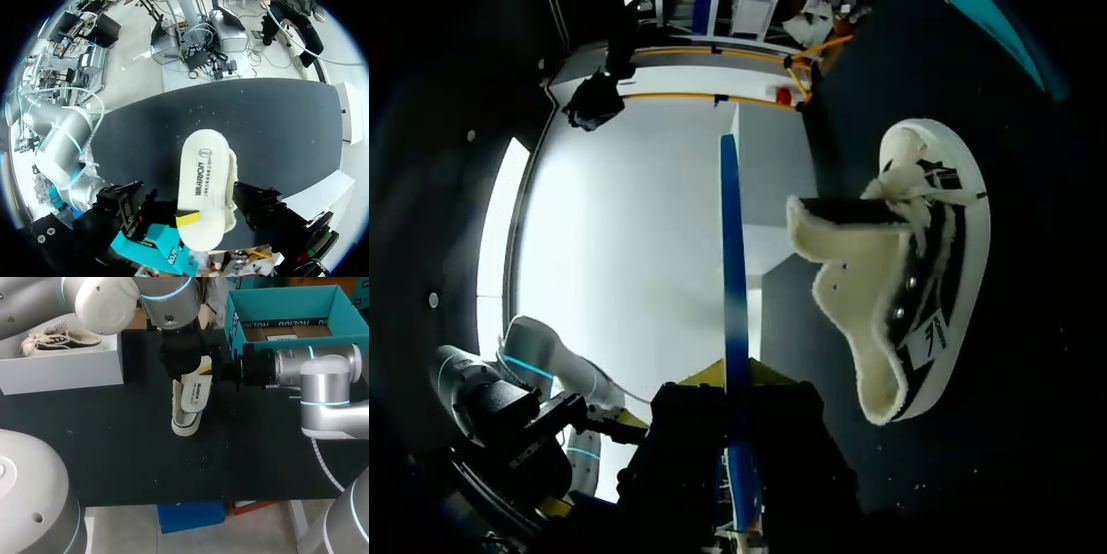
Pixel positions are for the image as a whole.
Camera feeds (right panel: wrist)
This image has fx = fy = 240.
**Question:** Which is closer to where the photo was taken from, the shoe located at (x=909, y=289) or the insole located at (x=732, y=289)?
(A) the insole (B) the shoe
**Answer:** (A)

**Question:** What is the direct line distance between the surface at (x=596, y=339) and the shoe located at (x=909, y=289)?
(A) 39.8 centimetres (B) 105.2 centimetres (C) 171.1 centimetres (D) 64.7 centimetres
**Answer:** (C)

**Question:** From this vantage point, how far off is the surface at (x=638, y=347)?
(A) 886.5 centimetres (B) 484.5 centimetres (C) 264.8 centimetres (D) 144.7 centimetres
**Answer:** (D)

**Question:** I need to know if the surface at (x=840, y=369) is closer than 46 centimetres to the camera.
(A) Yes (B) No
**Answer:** (A)

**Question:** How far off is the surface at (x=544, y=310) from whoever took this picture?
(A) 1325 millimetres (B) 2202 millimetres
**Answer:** (A)

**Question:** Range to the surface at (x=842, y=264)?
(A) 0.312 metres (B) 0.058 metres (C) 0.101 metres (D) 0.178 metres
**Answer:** (D)

